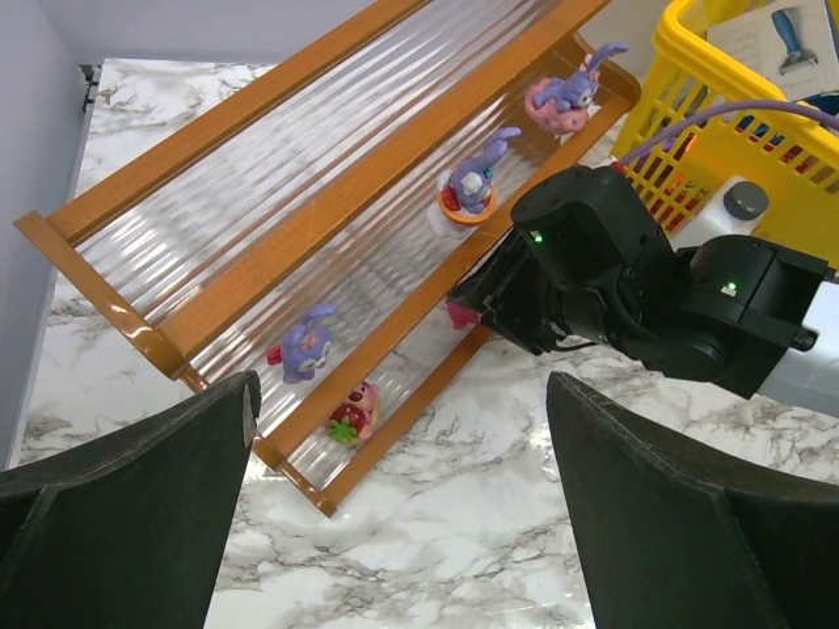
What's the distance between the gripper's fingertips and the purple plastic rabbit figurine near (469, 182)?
Around 25 cm to the purple plastic rabbit figurine near (469, 182).
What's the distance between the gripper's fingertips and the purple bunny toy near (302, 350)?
Around 19 cm to the purple bunny toy near (302, 350).
